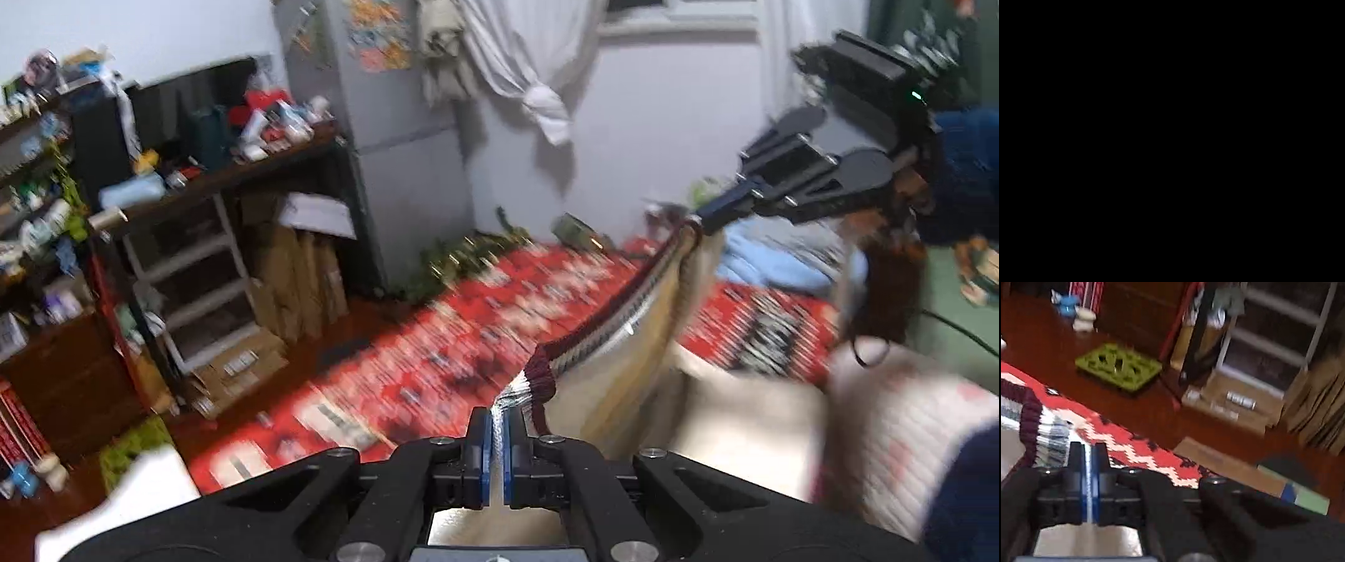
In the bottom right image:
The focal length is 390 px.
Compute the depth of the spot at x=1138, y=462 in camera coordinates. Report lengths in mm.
About 502 mm from the camera.
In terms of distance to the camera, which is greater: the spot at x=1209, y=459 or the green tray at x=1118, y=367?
Probably the green tray at x=1118, y=367.
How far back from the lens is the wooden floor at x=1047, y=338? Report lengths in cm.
Looks like 181.9 cm.
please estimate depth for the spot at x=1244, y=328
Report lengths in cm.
It's 181.7 cm away.
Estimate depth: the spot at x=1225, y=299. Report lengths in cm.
I'd estimate 168.8 cm.
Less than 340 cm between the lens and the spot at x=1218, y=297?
Yes
